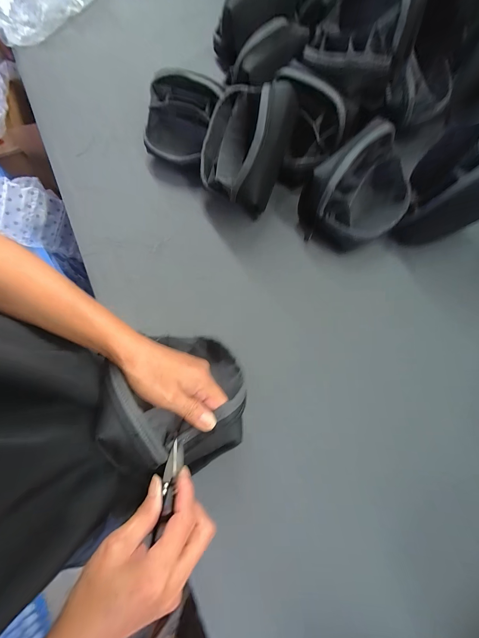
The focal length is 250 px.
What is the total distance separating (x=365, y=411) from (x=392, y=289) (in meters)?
0.25

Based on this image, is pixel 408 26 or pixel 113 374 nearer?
pixel 113 374

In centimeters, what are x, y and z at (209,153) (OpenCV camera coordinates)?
(-5.5, -29.8, 45.5)

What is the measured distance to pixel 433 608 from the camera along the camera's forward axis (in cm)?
32.6

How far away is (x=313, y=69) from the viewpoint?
417mm

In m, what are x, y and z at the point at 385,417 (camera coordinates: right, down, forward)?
(0.289, 0.195, 0.499)

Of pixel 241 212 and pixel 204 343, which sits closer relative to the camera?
pixel 204 343

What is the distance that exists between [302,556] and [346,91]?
71.6cm

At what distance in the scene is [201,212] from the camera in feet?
1.59

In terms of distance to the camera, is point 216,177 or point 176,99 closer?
point 216,177

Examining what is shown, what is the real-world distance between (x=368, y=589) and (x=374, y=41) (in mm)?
781

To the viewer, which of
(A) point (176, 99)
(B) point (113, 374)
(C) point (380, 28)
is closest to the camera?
(B) point (113, 374)

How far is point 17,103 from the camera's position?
1267 millimetres

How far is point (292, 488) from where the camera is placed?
1.485 feet

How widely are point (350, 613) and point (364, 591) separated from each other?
0.03m

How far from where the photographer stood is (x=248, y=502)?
0.44m

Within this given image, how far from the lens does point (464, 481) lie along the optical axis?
0.42 metres

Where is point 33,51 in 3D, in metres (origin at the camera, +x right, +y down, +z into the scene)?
(-0.614, -0.799, 0.754)

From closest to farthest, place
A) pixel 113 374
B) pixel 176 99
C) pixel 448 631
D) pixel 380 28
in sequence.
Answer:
pixel 113 374, pixel 448 631, pixel 380 28, pixel 176 99

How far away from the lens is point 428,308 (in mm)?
464

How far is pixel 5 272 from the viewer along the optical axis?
22.6 cm

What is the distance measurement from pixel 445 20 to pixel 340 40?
0.21m

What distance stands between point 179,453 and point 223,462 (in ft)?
0.93
